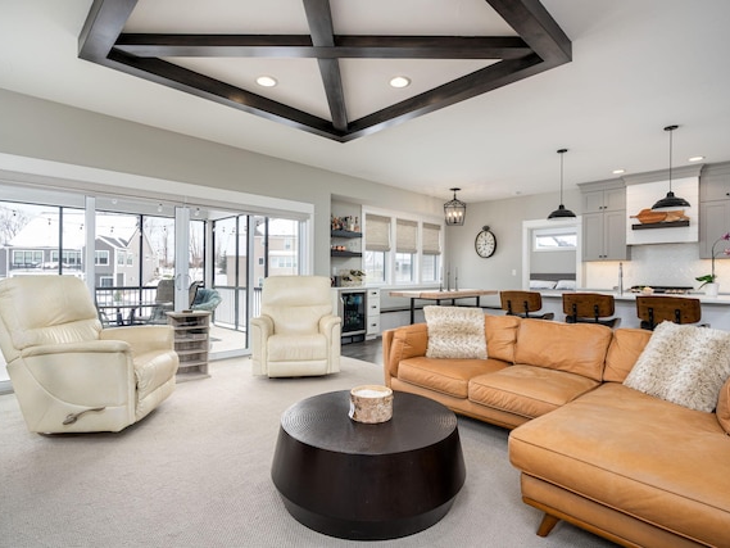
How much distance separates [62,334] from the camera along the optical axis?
302cm

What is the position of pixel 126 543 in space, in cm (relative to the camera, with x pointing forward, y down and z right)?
(163, 110, -97)

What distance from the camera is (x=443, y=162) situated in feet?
18.1

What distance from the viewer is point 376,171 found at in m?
6.05

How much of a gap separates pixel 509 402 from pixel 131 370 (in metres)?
2.47

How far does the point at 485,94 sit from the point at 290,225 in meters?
3.25

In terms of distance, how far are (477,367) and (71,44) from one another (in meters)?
3.66

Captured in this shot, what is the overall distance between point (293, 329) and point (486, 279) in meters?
5.06

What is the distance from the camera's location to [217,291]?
4.98m

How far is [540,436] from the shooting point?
1.65m

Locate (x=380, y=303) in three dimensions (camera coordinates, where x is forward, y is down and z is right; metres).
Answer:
(7.05, 0.53, 0.28)

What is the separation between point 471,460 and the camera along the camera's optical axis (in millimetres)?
2311

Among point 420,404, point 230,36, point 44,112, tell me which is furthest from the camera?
point 44,112

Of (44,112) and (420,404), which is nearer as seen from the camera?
(420,404)

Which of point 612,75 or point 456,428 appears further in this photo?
point 612,75

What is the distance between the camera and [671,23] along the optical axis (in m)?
2.38

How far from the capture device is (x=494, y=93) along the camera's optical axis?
3.37 metres

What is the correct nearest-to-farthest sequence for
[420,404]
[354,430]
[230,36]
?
[354,430] → [420,404] → [230,36]

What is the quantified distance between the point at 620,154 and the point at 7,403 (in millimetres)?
6993

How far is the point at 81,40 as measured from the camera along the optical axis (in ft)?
8.49

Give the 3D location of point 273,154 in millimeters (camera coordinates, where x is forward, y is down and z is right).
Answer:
(5250, -1578, -1199)

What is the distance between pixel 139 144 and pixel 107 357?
2.59 m

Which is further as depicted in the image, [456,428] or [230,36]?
[230,36]
